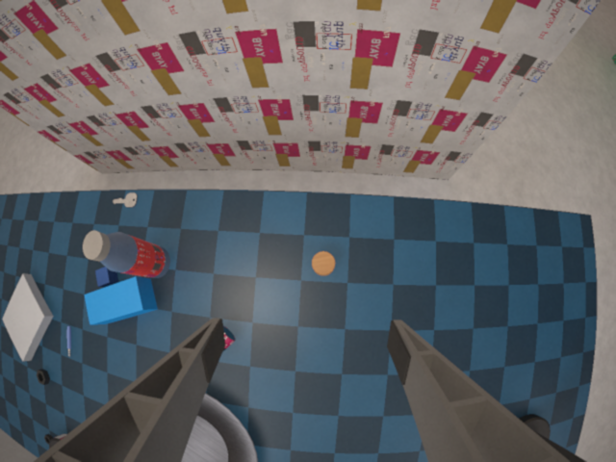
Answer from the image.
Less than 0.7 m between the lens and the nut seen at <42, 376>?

Yes.

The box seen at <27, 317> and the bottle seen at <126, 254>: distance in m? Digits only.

0.332

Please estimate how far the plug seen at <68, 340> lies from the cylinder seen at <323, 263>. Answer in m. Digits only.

0.431

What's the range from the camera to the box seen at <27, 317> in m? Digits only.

0.355

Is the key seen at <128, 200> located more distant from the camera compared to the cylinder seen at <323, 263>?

Yes.

